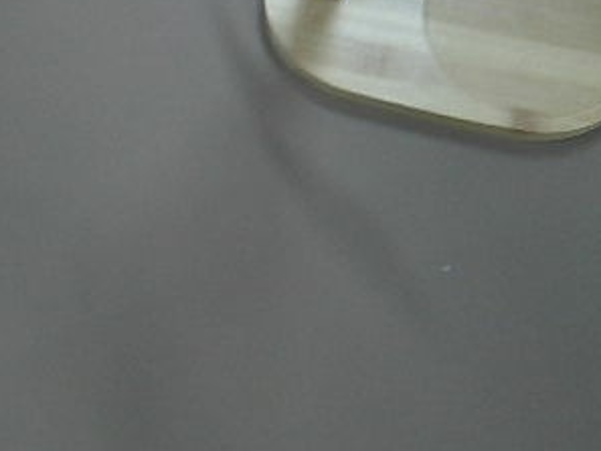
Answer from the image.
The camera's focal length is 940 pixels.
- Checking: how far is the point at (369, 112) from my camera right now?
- 0.52 m
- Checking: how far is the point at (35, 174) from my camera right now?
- 0.49 m
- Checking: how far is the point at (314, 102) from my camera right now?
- 0.52 m
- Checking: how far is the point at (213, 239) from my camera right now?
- 0.49 m
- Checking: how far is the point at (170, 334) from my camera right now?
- 0.47 m
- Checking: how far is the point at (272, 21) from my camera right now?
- 0.52 m
